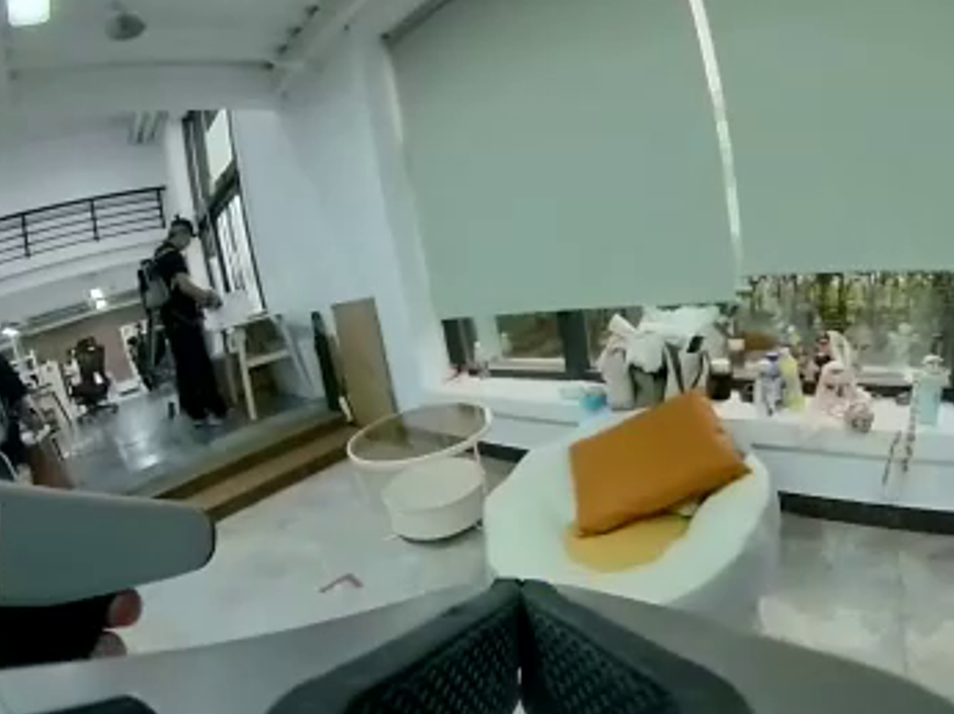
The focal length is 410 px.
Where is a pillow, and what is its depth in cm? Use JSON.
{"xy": [657, 459], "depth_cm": 122.8}
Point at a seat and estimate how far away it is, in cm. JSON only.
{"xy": [721, 530], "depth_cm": 96.7}
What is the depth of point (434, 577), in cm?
144.0
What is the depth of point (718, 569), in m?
0.857
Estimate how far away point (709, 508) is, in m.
1.068
